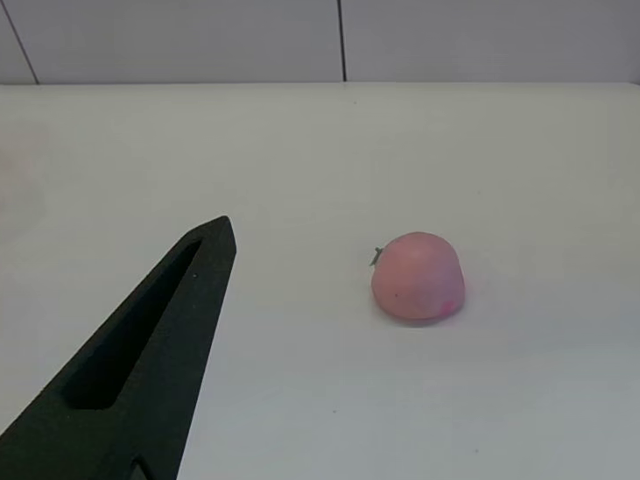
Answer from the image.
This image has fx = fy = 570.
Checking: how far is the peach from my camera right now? 33.9 centimeters
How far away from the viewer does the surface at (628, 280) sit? 37.2 centimeters
